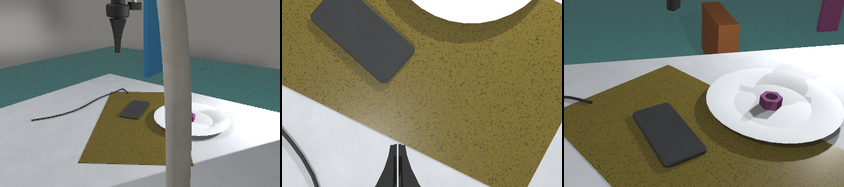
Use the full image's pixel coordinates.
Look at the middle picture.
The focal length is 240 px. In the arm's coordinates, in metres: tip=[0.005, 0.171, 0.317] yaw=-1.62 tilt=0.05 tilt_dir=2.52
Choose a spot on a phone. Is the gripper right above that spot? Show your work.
Phone: at (363, 33)
Going straight down, the gripper lands at: (401, 87)
Offset right in the picture ≈ -0.060 m
Offset up in the picture ≈ 0.085 m
Picture right, in the arm's axes = (cos(yaw), sin(yaw)) = (cos(-1.62), sin(-1.62)) = (-0.049, -0.999)
Picture up, in the arm's axes = (-sin(yaw), cos(yaw)) = (0.999, -0.049)
Move = offset right × picture right + offset up × picture up = -0.060 × (-0.049, -0.999) + 0.085 × (0.999, -0.049) = (0.088, 0.056) m
New position = tip + move = (0.005, 0.171) + (0.088, 0.056) = (0.093, 0.227) m
Length of the move = √(0.088² + 0.056²) = 0.104 m
Lined up (within 0.02 m)? 0.104 ≥ 0.02, so no
